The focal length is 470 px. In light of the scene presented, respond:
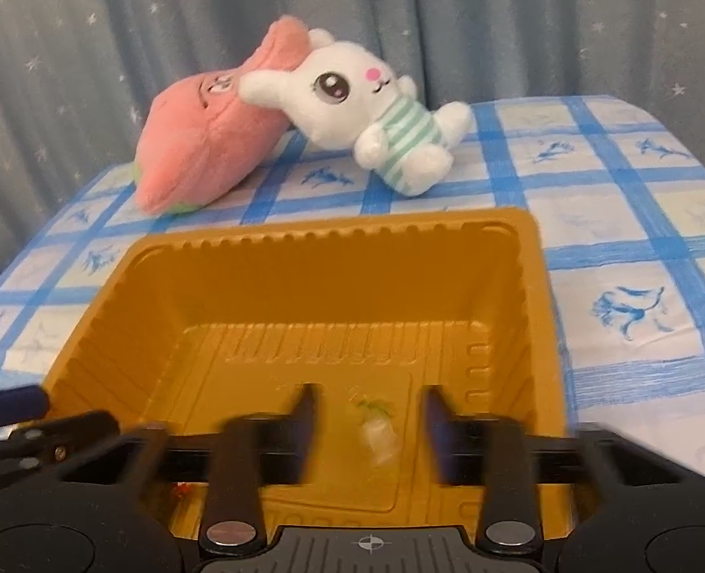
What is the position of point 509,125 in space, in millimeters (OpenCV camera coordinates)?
(174, -180, 491)

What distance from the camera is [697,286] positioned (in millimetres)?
259

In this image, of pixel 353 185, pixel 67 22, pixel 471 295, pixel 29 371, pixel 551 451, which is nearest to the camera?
pixel 551 451

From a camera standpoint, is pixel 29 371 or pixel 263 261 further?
pixel 29 371

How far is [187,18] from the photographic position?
58.0 cm

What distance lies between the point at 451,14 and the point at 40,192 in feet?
2.623

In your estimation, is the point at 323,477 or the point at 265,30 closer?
the point at 323,477

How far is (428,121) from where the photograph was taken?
389 mm

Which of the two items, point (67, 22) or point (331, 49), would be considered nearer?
point (331, 49)

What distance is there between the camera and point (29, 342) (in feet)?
1.213

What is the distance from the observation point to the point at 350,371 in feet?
0.909

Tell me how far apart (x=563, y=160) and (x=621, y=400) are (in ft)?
0.881

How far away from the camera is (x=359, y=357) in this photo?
11.14 inches

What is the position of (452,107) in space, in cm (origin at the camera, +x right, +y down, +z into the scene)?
(9.0, -16.2, 40.4)

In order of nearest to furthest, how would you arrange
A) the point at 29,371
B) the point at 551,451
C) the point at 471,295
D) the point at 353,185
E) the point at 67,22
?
the point at 551,451 → the point at 471,295 → the point at 29,371 → the point at 353,185 → the point at 67,22

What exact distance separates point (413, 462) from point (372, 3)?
527 mm

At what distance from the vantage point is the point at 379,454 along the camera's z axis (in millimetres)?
231

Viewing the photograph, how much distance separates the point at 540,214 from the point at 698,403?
19.7cm

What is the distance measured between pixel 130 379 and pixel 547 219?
0.324 meters

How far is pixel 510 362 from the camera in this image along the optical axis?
21.6 cm

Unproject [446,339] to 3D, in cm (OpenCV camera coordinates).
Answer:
(5.5, 3.2, 27.9)

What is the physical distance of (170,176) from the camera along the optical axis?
1.290ft

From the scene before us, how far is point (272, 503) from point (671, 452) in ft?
0.673
